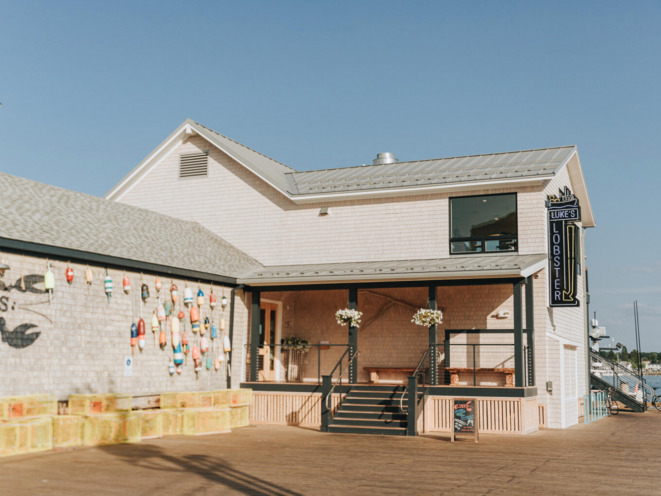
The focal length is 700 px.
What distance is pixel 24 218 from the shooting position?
1452 centimetres

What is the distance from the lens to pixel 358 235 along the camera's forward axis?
20851 millimetres

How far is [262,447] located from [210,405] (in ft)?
11.8

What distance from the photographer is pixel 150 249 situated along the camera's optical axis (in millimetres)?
17036

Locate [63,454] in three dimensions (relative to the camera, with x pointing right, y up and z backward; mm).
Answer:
(-4461, -3454, -11834)

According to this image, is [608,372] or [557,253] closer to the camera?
[557,253]

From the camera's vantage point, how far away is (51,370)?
13595 millimetres

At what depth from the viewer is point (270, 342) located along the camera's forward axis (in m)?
21.3

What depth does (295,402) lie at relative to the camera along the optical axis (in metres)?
18.4

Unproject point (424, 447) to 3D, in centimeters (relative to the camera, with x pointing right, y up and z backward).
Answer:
(180, -383, -1349)

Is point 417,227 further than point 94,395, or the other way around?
point 417,227

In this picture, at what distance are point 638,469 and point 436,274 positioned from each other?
279 inches

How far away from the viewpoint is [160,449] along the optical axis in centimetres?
1272

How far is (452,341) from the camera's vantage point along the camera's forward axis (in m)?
19.4

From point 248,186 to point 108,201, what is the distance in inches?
182

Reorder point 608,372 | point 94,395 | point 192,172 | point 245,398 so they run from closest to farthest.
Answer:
1. point 94,395
2. point 245,398
3. point 192,172
4. point 608,372

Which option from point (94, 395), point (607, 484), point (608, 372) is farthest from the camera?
point (608, 372)

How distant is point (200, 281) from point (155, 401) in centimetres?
331

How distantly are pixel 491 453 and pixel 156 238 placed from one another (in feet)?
33.3

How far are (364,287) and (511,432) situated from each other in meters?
5.14

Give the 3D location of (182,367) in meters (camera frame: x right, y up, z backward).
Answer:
(-3.56, -2.89, -17.03)

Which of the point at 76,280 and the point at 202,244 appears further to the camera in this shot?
the point at 202,244

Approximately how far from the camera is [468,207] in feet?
64.3
